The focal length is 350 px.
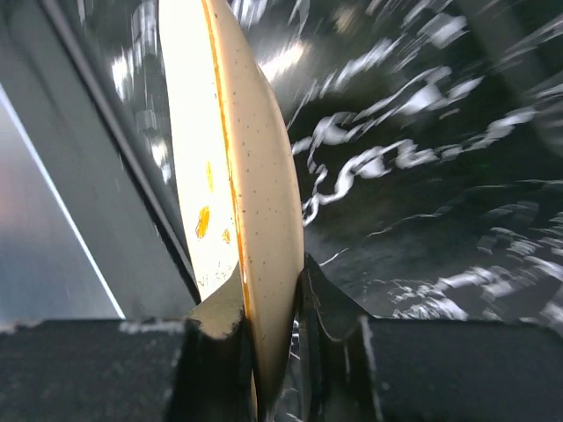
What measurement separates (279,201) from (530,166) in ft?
0.740

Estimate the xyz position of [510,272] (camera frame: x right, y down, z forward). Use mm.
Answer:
(173, 45, 262)

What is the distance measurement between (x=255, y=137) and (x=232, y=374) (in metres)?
0.064

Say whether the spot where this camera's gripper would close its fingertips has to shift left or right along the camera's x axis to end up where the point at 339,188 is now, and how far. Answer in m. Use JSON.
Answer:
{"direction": "right", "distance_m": 0.048}

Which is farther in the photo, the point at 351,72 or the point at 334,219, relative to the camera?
the point at 334,219

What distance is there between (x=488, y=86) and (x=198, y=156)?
208mm

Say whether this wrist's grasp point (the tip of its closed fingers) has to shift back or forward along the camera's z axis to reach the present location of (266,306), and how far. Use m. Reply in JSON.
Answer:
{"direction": "back", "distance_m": 0.057}

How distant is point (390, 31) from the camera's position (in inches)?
9.95

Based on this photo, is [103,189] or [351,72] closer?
[351,72]

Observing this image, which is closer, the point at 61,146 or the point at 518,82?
the point at 518,82

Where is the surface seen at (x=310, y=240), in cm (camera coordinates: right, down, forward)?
(2.3, 2.4, 31.9)

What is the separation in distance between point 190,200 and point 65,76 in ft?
0.853

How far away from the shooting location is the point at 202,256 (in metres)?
0.256

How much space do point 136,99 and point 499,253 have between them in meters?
0.364

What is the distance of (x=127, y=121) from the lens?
1.206 feet

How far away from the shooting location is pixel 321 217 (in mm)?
310

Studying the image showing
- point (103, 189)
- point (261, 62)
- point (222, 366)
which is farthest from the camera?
point (103, 189)

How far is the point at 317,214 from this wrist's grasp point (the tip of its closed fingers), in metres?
0.166

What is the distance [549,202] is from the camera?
0.792 feet

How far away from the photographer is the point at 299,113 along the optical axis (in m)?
0.294

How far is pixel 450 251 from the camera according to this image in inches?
10.82

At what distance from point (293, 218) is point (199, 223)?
0.159m

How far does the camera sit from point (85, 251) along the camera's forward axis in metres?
0.440

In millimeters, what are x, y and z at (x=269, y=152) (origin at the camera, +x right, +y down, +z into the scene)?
(-4, -18, 100)

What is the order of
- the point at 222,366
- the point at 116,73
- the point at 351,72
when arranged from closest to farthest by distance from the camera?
the point at 222,366 → the point at 351,72 → the point at 116,73

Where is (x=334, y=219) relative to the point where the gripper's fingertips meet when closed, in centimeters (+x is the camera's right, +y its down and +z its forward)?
(4.6, -1.5, 15.6)

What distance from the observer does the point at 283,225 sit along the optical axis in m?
0.103
